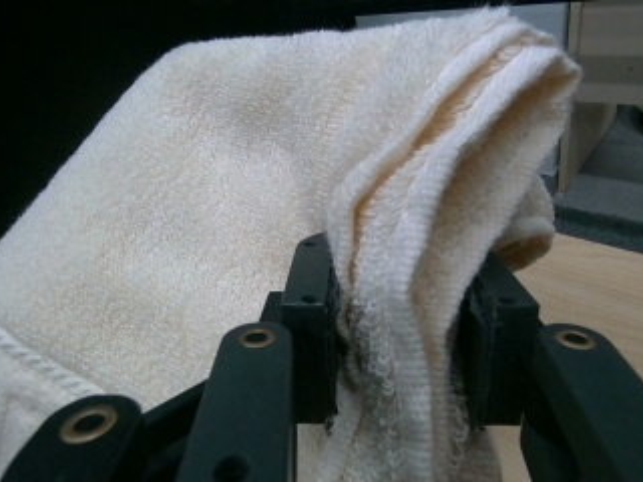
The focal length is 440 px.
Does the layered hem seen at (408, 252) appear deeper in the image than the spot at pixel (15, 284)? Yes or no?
no

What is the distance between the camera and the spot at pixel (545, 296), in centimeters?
roughly 38.8 cm

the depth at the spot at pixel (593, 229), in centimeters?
roughly 127.3 cm

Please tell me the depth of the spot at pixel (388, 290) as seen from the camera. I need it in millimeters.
roughly 72 mm

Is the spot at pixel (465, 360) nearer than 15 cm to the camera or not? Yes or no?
yes

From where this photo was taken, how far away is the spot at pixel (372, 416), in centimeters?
roughly 7.5 cm

